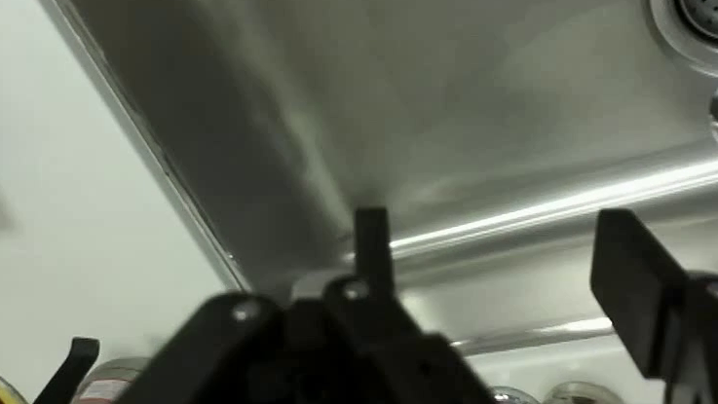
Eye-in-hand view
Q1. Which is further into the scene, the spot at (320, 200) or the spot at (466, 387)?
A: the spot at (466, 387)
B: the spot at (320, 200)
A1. B

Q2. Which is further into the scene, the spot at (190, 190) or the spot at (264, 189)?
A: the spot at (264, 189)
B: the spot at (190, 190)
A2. A

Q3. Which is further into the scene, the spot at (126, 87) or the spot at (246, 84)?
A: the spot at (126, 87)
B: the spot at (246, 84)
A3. B

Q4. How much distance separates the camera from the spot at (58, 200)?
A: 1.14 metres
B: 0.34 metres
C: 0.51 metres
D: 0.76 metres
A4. C

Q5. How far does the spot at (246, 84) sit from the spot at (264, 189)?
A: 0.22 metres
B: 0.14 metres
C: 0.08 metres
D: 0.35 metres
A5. C

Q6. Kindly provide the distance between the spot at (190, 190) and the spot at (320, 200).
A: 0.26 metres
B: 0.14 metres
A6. B

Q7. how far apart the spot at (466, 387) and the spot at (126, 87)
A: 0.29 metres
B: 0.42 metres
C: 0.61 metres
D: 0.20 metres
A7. B

